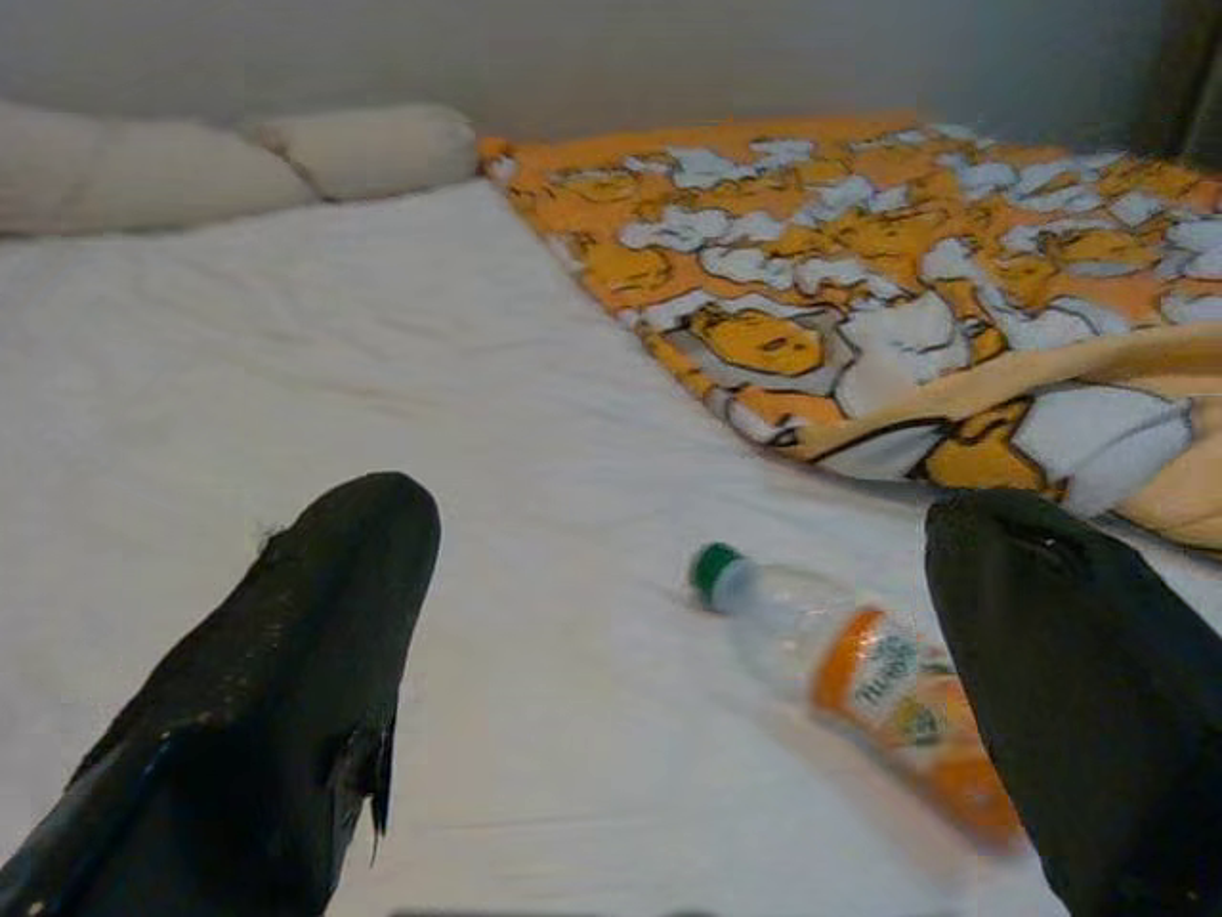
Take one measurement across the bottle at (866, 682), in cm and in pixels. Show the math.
Actual span ~ 5.2 cm
Endpoints: (838, 723), (905, 629)
Span in the image = sqrt((905 - 838)**2 + (723 - 629)**2) = 115 px
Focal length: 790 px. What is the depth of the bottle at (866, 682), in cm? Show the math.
Distance = focal length * actual span / span in the image = 790 * 5.2 / 115 = 35.7 cm
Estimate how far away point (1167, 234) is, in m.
0.89
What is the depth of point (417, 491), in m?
0.10
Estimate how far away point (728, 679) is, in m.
0.39
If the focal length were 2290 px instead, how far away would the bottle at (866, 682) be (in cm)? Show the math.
Distance = focal length * actual span / span in the image = 2290 * 5.2 / 115 = 103.5 cm
